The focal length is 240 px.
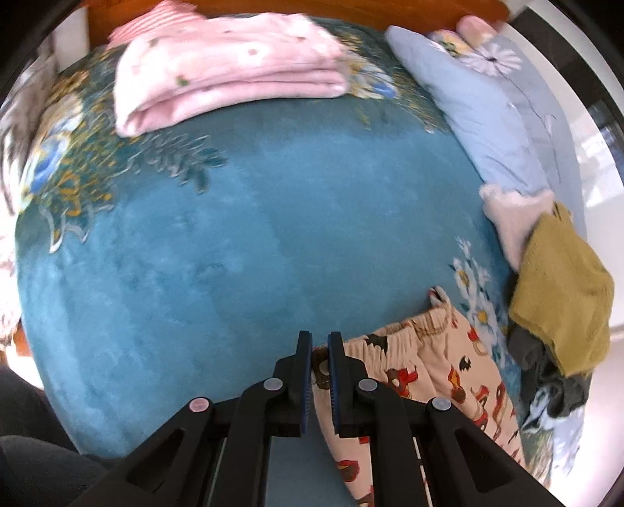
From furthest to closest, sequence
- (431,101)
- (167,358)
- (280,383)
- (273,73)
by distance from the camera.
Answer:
(431,101) > (273,73) > (167,358) > (280,383)

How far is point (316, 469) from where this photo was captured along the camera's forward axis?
0.172 meters

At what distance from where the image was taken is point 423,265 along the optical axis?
282mm

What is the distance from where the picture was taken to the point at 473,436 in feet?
0.156

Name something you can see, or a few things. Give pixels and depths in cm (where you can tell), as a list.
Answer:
- light blue quilt (491,113): 35.3 cm
- folded pink garment (218,70)
- teal floral blanket (242,242): 22.5 cm
- mustard garment (562,296)

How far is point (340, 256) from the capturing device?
0.826 ft

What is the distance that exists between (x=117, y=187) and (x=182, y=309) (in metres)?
0.161

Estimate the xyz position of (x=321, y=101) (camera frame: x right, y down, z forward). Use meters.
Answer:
(0.009, -0.260, 0.308)

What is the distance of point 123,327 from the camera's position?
0.537 ft

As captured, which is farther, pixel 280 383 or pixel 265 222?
pixel 265 222

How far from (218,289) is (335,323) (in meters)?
0.116

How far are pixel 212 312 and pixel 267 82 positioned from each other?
0.295 metres

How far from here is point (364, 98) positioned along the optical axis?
34.8cm

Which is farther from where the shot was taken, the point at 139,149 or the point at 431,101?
the point at 431,101

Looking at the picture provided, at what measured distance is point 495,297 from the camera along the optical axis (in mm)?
314

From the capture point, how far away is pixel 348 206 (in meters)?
0.270

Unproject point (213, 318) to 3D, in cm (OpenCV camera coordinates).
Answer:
(-9.1, 4.4, 19.8)

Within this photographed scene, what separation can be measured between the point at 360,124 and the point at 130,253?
0.352 metres
